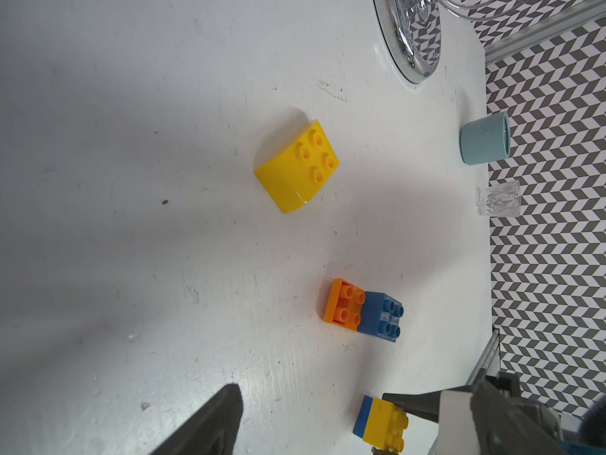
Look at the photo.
viewer distance to the orange brick located at (x=342, y=300): 195 mm
deeper object, the point at (x=162, y=171) vs the point at (x=232, y=148): the point at (x=232, y=148)
camera distance the point at (x=605, y=32) minus the point at (x=105, y=213): 349 mm
less depth (the point at (x=70, y=366) vs the point at (x=314, y=18)): the point at (x=70, y=366)
the point at (x=337, y=235) depth: 219 mm
